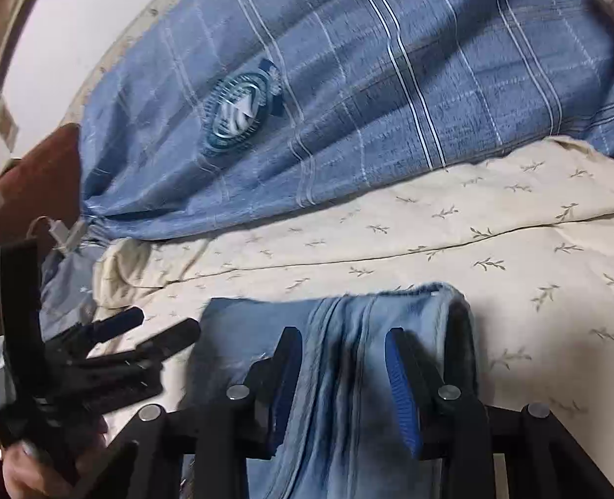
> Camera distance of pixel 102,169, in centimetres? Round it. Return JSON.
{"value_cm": 55}
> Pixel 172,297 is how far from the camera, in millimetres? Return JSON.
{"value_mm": 438}
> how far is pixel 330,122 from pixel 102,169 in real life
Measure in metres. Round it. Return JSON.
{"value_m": 0.53}
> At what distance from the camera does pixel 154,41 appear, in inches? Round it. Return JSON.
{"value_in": 16}
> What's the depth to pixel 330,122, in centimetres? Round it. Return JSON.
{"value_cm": 34}
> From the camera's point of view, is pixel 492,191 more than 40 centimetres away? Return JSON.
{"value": false}
